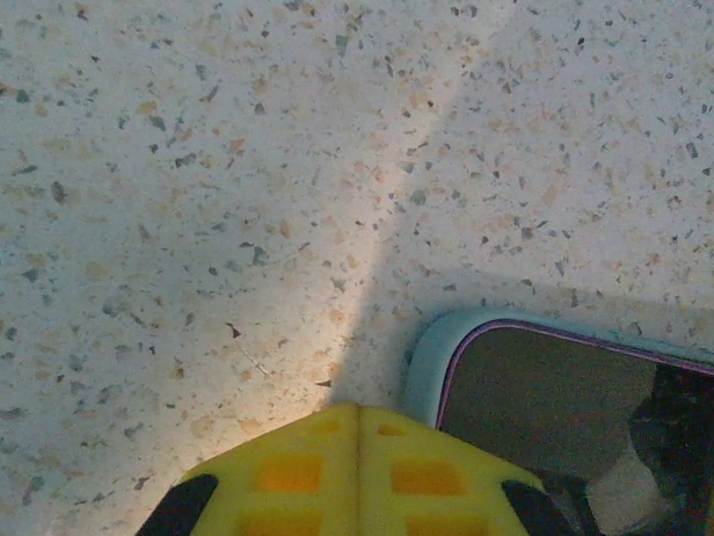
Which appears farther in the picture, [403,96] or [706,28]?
[706,28]

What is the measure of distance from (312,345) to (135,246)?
0.127ft

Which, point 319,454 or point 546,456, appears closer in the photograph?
point 319,454

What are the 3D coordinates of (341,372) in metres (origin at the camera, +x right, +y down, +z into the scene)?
(-0.003, 0.022, 0.094)

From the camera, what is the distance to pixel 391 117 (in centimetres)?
9.7

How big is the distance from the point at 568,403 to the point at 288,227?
0.074m

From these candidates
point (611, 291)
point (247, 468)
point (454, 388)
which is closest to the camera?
point (247, 468)

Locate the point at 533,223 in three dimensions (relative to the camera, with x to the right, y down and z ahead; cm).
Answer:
(4.2, -1.1, 10.8)

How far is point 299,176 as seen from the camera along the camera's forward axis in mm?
91

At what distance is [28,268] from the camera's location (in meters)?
0.077

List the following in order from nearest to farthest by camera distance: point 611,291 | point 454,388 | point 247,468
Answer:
point 247,468 < point 454,388 < point 611,291

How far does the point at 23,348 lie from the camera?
0.252 ft

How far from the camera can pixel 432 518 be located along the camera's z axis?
0.189ft

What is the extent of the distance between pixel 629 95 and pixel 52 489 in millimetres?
155

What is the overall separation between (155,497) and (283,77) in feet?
0.277

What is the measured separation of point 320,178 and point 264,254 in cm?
1.9

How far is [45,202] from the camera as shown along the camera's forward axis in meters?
0.078

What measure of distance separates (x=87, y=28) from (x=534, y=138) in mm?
96

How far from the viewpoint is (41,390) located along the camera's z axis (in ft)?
0.255

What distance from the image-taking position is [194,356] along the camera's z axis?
3.36 inches

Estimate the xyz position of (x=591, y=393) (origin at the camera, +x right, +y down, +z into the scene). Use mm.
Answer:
(55, 29, 105)

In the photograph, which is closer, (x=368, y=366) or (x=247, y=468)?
(x=247, y=468)

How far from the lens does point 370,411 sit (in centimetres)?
8.5
